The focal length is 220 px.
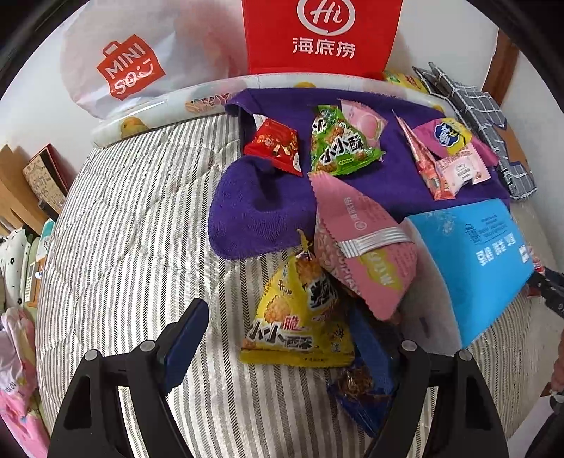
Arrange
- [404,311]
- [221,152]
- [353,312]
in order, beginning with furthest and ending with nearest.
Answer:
[221,152] > [404,311] > [353,312]

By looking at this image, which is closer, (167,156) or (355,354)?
(355,354)

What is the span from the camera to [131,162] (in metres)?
0.217

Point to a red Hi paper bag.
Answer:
(320, 35)

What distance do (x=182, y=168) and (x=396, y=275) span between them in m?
0.218

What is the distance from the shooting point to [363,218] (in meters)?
0.100

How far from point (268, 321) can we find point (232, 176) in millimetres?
94

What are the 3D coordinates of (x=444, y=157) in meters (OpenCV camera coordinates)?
(0.212, -0.112, 0.201)

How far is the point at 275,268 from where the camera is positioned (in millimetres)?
154

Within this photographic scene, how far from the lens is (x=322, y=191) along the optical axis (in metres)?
0.105

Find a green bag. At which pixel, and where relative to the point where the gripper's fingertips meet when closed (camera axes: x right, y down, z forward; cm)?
[338,148], offset (5.0, -11.5, 3.4)

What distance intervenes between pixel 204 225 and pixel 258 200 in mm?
59

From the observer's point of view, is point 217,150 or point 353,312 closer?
point 353,312

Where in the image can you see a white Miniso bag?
[130, 70]

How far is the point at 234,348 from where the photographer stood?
127 millimetres

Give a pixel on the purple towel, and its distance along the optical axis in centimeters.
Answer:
(261,208), 13.7 centimeters

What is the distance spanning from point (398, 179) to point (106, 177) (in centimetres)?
35.2

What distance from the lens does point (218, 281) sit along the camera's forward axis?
0.150m

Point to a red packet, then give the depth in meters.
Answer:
(275, 144), 0.175 meters

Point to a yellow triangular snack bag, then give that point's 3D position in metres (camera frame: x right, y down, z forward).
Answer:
(300,317), at (0.011, 0.036, 0.104)

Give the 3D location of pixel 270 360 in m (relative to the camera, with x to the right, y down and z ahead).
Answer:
(-0.005, 0.070, 0.118)

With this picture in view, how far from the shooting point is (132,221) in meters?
0.176

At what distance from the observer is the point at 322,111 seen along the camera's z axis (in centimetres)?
15.9
